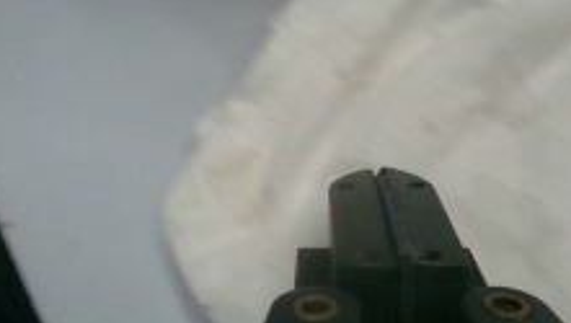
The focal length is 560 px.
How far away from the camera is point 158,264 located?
0.490 ft

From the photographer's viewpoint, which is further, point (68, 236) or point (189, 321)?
point (68, 236)

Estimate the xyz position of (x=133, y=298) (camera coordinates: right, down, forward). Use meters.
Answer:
(-0.039, 0.036, 0.147)

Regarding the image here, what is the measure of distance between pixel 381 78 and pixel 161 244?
7.5 centimetres

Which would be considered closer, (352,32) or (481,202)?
(481,202)

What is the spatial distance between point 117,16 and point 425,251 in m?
0.163

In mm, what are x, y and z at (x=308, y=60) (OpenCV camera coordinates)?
(7, -29, 163)

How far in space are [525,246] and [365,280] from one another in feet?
0.200

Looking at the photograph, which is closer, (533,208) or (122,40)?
(533,208)

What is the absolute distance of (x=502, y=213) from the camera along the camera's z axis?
0.421 ft

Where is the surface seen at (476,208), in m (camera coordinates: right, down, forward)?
(0.046, 0.011, 0.131)

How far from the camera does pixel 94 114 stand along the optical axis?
18.4 centimetres

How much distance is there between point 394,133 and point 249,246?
0.157ft

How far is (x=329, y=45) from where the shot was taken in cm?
16.4

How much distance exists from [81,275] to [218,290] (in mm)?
47

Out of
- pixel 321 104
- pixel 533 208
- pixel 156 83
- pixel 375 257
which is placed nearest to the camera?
pixel 375 257

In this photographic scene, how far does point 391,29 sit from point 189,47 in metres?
0.067

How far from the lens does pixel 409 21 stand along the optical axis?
16.4 centimetres

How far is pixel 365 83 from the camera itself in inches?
6.18

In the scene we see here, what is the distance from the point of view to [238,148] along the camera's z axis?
154 mm

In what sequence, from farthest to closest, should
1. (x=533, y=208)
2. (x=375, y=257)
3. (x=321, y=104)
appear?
1. (x=321, y=104)
2. (x=533, y=208)
3. (x=375, y=257)

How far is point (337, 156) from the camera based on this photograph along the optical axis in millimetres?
145

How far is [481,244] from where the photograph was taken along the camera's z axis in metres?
0.125
